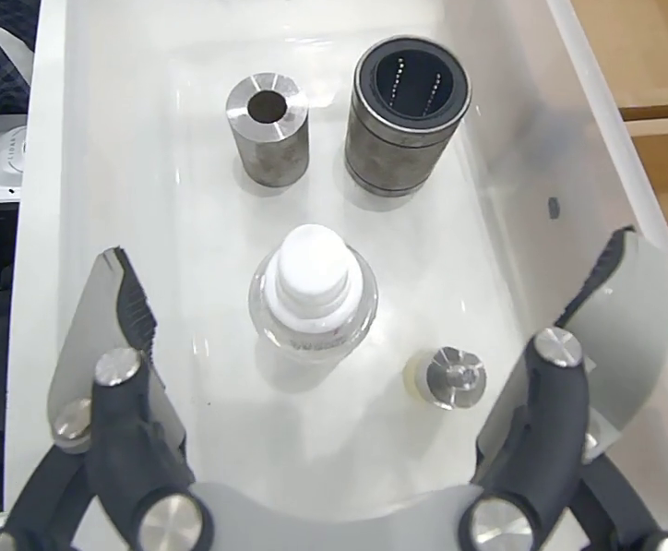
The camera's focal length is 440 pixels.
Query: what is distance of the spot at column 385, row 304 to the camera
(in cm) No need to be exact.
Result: approximately 23 cm
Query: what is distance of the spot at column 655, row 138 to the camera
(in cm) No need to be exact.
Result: approximately 18 cm
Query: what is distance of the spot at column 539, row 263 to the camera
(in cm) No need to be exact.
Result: approximately 21 cm
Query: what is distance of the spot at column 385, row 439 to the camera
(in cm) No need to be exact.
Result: approximately 22 cm
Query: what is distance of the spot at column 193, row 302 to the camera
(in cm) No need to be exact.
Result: approximately 23 cm
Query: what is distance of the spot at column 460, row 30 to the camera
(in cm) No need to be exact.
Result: approximately 24 cm
